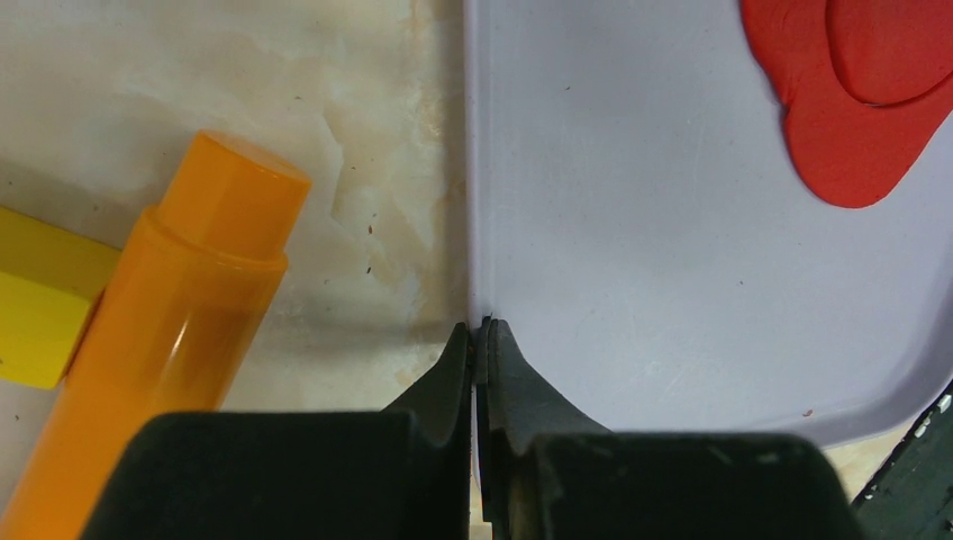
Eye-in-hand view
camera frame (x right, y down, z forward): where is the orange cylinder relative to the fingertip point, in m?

[-0.057, -0.021, -0.051]

